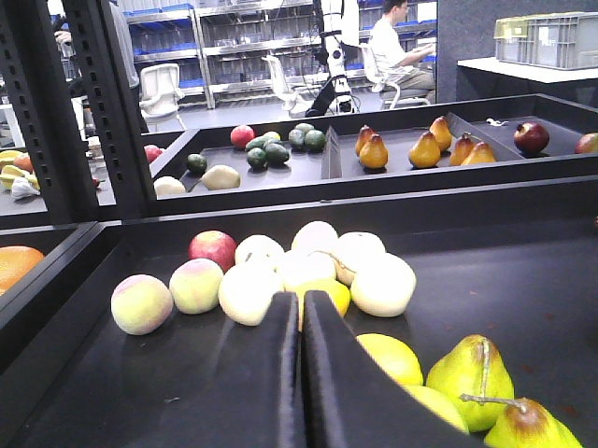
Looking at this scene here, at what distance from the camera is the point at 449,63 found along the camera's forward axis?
2948 millimetres

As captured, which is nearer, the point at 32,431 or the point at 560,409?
the point at 560,409

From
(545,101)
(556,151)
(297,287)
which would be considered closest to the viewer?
(297,287)

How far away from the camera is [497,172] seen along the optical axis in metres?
0.911

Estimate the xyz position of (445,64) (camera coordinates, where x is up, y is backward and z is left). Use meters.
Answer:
(0.930, -2.952, -0.944)

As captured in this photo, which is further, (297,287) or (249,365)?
(297,287)

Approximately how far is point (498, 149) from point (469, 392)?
828 millimetres

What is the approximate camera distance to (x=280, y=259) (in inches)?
26.58

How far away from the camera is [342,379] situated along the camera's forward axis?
0.253 feet

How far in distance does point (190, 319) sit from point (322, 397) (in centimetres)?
61.6

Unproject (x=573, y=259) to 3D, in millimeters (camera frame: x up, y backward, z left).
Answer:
(-72, -696, -413)

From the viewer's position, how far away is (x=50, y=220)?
0.889m

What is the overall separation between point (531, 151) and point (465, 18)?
202.0 centimetres

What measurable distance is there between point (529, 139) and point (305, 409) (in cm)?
119.2

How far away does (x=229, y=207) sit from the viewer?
36.88 inches

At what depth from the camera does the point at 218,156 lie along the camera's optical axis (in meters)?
1.506

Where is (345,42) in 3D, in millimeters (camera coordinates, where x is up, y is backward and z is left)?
(852, -2341, -245)

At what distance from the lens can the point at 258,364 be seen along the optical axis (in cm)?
8.1

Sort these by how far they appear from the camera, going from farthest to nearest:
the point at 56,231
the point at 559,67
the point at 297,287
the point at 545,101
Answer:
the point at 559,67 > the point at 545,101 > the point at 56,231 > the point at 297,287

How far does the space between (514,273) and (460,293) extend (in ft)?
0.331

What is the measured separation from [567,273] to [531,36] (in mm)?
1976

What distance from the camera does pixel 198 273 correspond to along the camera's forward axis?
25.78 inches

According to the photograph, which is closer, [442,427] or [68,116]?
[442,427]
